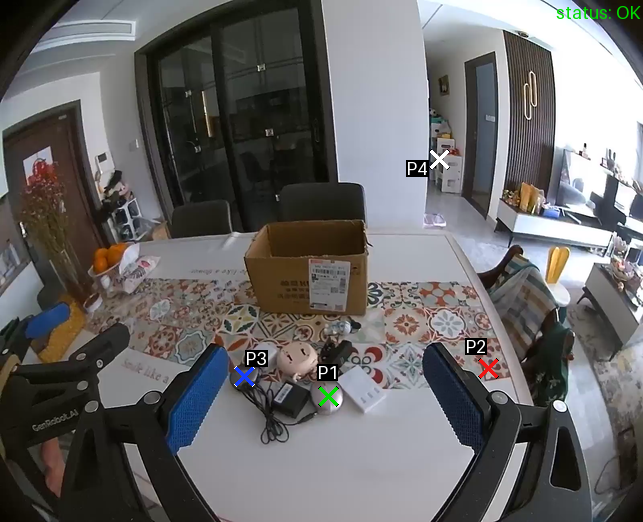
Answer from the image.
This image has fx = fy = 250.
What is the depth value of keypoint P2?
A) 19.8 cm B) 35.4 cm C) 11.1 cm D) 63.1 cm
B
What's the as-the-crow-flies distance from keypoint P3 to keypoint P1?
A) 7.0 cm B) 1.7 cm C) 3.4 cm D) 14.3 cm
D
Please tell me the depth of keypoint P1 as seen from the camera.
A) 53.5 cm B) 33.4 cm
B
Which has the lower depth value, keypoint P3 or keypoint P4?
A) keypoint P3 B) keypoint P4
A
